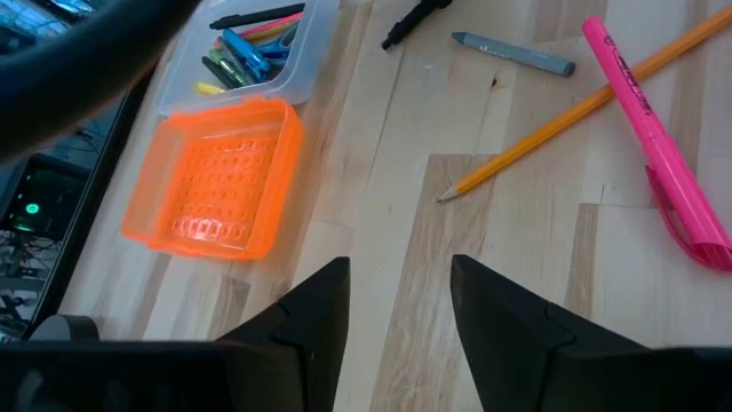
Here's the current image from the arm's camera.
1. I'm trying to figure out if the point at (x=699, y=159) or the point at (x=197, y=37) is closer to the camera. Which?
The point at (x=699, y=159)
2. What is the direct line distance between the point at (x=692, y=133) and the point at (x=699, y=159) (inches)?
0.5 inches
3. Along the viewing direction, how far away is the point at (x=692, y=133) (inches)?
6.7 inches
4. Can you tell how far the point at (x=621, y=167) is from the camera (inches)?
7.1 inches
